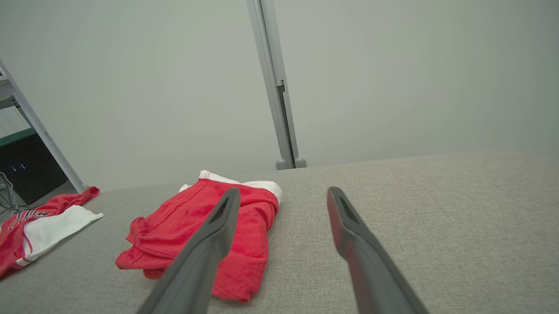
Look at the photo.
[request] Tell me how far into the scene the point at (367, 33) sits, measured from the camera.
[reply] I'd estimate 58.1cm.
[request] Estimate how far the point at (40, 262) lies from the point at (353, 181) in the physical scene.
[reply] I'd say 50.7cm.
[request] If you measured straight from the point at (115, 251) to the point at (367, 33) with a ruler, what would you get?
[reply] Roughly 72.7cm in a straight line.
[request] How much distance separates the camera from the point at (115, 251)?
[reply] Estimated at 29.8cm.
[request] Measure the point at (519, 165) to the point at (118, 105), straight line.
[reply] 108.1cm or so.
